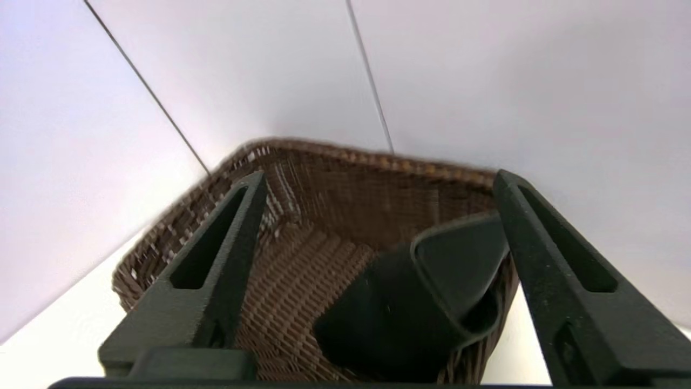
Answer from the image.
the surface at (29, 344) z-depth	419mm.
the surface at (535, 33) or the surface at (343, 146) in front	The surface at (535, 33).
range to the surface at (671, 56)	144mm.
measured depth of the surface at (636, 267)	218mm.
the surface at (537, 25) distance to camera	165mm.
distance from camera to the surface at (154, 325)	68mm.
